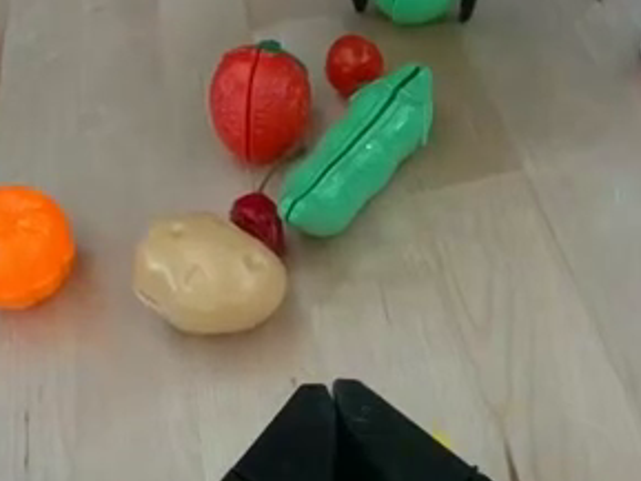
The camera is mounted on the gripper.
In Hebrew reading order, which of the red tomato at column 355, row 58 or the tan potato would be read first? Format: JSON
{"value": "the red tomato"}
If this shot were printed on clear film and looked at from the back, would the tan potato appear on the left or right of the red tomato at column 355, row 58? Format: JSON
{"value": "right"}
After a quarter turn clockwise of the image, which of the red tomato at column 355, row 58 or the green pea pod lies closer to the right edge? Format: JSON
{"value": "the red tomato"}
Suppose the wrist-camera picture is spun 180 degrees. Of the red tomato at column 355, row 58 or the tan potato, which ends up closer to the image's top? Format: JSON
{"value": "the tan potato"}
